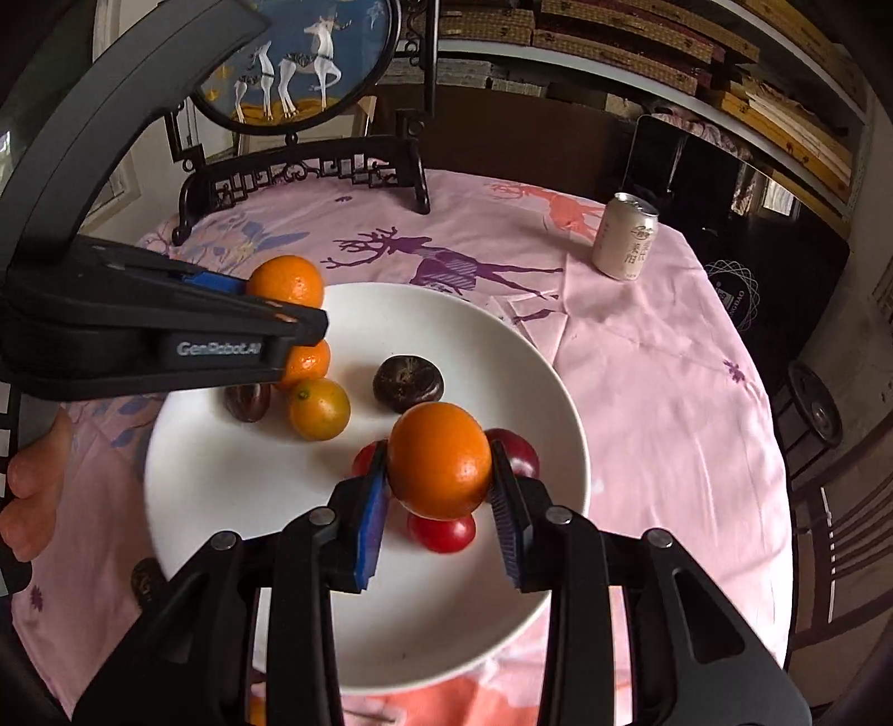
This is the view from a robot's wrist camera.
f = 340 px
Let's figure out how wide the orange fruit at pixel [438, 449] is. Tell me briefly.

Somewhere near 1.3 inches.

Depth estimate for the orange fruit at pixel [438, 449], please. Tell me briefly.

Looks like 4.0 inches.

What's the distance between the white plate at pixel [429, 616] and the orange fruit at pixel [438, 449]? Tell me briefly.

Estimated: 3.9 inches.

